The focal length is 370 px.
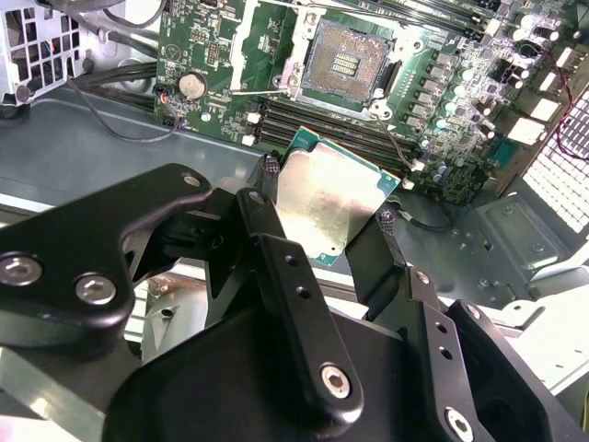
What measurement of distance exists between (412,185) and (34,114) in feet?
1.021

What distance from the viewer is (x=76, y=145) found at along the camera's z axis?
261 mm

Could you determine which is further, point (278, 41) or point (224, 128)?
point (224, 128)

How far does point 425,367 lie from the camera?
0.077 meters

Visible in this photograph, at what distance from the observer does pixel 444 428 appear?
2.51 inches

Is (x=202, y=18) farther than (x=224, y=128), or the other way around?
(x=224, y=128)

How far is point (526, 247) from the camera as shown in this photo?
0.249 meters

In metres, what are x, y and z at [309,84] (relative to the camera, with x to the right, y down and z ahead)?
(0.013, -0.107, 0.291)

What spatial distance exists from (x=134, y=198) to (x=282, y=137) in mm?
242

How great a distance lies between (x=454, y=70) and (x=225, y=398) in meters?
0.301

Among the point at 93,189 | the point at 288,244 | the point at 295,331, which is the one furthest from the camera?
the point at 93,189

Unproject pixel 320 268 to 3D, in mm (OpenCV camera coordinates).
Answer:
(16, 29, 210)

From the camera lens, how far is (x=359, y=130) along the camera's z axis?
0.313 metres

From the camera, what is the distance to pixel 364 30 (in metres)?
0.268

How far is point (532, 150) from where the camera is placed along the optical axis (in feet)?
0.954

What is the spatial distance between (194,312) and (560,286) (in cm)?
35.6

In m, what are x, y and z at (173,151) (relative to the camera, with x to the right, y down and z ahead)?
(-0.096, -0.053, 0.291)

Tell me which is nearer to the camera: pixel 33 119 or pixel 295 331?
pixel 295 331

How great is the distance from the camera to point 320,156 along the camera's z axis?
0.142 m

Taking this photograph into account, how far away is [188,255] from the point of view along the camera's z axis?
11.0cm

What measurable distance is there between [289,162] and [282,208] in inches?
0.79

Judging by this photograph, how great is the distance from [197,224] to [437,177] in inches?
10.92

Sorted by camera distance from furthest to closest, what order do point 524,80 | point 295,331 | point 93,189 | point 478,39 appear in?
point 524,80, point 478,39, point 93,189, point 295,331
